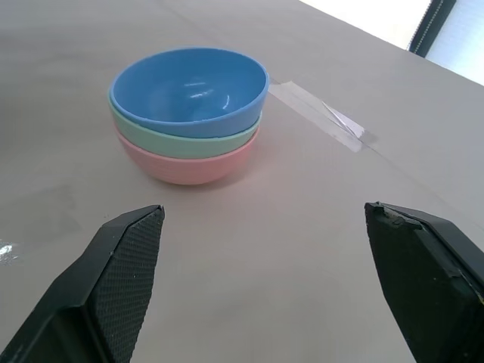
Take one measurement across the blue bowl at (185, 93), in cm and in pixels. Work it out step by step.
True size ≈ 12.4 cm
Edges: (110, 93), (266, 93)
Apparent size = 266 - 110 = 156 px
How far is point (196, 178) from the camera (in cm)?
25.0
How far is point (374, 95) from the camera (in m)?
0.47
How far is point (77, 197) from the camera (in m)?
0.26
